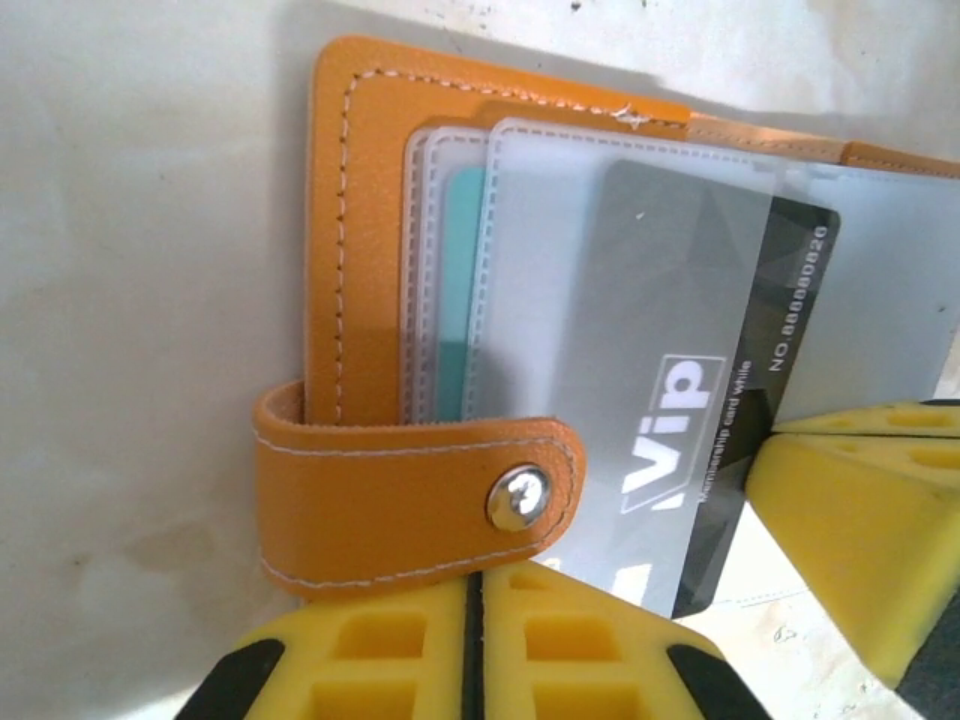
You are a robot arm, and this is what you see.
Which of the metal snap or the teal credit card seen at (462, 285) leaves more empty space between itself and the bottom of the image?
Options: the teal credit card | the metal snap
the teal credit card
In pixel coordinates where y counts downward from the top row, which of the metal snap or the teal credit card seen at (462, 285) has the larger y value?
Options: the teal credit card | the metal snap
the metal snap
